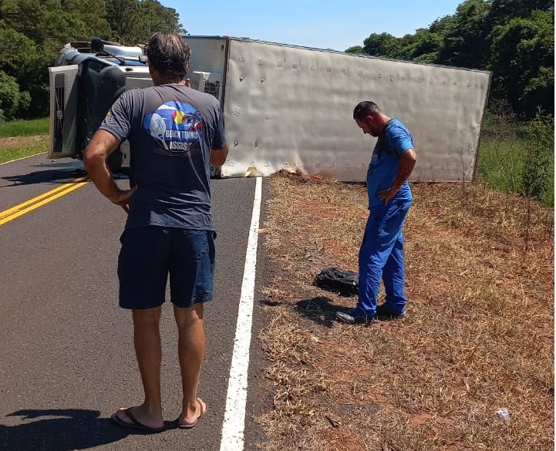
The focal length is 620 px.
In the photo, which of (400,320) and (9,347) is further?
(400,320)

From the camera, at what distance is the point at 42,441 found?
3334 mm

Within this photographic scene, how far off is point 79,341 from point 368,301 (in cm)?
234

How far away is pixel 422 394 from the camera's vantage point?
4.10m

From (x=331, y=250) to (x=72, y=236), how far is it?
339cm

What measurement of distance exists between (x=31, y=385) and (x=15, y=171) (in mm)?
11611

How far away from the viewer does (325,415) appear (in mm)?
3701

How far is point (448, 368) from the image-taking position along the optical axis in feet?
15.3

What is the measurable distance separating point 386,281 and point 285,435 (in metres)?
2.38

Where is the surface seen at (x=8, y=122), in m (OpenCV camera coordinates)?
(-17.79, -6.83, 40.88)

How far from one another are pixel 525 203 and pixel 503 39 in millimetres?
33791

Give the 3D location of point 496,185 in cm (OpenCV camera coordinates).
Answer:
(550, -101, 1559)

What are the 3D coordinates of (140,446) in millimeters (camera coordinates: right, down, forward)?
(-737, 1188, 3318)

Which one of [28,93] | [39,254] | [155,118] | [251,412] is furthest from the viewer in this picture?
[28,93]

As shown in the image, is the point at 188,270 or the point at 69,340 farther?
the point at 69,340

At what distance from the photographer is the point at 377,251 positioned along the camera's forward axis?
523cm

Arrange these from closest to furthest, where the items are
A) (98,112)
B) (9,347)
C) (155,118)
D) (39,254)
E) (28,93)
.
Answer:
(155,118), (9,347), (39,254), (98,112), (28,93)

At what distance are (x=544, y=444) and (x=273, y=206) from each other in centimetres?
695

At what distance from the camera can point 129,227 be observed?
125 inches

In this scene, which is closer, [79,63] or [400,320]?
[400,320]

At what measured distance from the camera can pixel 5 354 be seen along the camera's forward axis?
14.6ft

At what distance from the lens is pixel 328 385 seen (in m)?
4.08

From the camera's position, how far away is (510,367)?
4.91m
